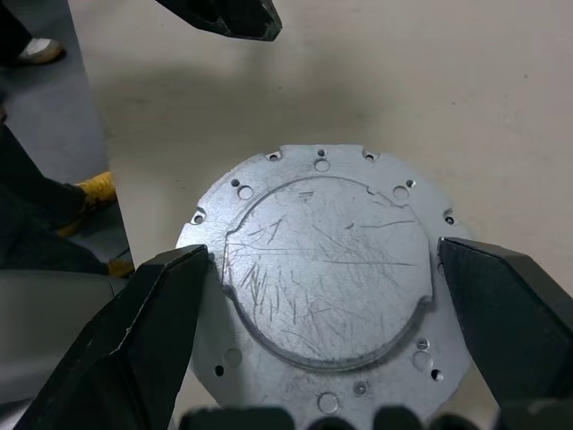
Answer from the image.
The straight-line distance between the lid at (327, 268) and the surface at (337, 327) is 1.5 centimetres.
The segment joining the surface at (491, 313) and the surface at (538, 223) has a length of 8.2 centimetres.
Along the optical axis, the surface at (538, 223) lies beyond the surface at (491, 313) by 5.9 centimetres.
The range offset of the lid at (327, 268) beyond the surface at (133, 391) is 3.3 centimetres.
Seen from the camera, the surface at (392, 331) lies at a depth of 8.5 centimetres.
